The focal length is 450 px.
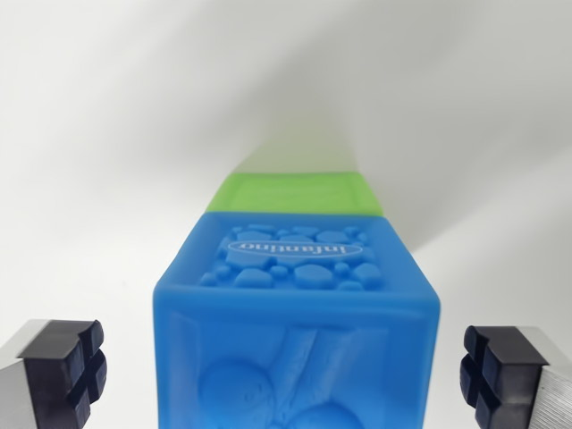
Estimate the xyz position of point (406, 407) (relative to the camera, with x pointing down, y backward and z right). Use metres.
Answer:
(0.038, -0.090, 0.022)

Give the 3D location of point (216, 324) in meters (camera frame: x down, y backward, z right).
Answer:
(0.021, -0.086, -0.015)

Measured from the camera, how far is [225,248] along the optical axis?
0.354 ft

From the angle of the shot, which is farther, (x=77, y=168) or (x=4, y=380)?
(x=77, y=168)

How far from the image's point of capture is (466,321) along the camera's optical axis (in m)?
0.203

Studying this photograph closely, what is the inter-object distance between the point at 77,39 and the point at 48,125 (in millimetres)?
35

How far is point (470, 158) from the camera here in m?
0.181

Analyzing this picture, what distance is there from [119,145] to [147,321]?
0.261 feet

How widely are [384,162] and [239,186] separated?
5.9 centimetres

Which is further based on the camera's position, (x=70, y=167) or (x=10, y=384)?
(x=70, y=167)

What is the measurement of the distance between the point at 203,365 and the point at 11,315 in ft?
0.524

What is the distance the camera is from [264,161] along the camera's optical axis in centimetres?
18.2

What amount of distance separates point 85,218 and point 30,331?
98 millimetres

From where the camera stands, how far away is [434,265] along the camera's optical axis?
19.5cm

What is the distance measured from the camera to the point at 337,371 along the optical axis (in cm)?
9.0

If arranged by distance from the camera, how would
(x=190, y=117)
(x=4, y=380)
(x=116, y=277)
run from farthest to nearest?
(x=116, y=277) > (x=190, y=117) > (x=4, y=380)

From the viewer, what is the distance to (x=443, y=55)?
0.169 metres

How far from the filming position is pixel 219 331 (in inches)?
3.41

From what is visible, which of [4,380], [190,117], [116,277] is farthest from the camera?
[116,277]

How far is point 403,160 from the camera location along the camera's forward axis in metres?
0.182

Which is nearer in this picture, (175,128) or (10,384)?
(10,384)

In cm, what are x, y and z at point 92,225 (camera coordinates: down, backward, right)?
(0.4, -19.1, -8.4)

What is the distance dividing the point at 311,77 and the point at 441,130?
0.055 m
